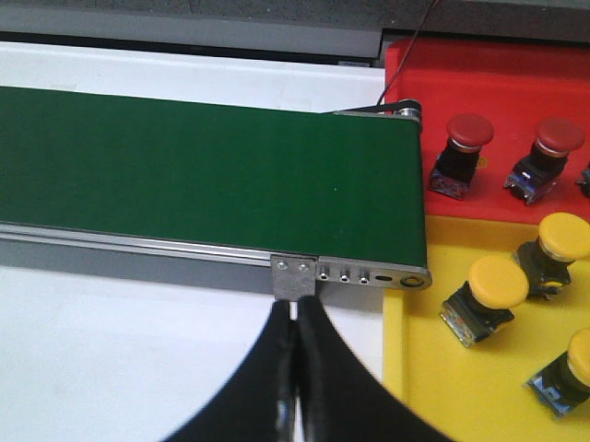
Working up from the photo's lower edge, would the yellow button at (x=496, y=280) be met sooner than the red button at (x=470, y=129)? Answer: Yes.
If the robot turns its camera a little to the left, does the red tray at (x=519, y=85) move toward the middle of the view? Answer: No.
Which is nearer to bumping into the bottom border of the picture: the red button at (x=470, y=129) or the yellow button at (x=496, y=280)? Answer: The yellow button.
